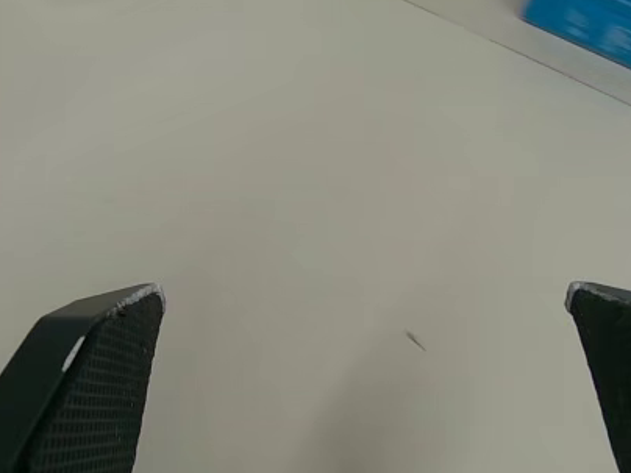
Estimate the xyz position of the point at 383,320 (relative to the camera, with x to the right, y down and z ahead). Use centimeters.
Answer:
(2.1, 2.6, 18.7)

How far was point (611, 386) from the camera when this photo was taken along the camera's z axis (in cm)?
8.9

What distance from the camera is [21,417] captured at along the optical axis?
0.200 ft

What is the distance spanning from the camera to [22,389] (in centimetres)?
6.4

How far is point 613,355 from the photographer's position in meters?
0.089

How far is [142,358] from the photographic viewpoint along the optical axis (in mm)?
91

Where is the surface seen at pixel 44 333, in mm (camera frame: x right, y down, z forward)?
(-32, 12, 72)

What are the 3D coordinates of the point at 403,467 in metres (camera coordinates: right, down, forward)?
(0.023, 0.060, 0.157)

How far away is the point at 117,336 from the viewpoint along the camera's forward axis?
0.264 ft

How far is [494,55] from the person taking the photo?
303 millimetres

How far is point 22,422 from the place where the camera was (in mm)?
60

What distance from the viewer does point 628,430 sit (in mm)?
84
